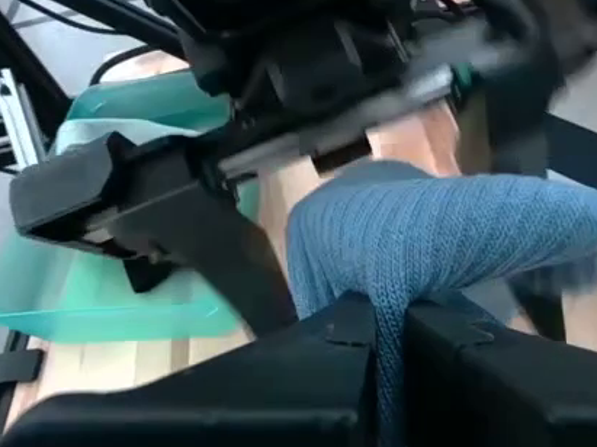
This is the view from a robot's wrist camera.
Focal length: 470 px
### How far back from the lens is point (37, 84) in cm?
48.4 centimetres

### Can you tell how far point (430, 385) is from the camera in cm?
7.4 centimetres

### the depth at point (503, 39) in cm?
12.6 centimetres

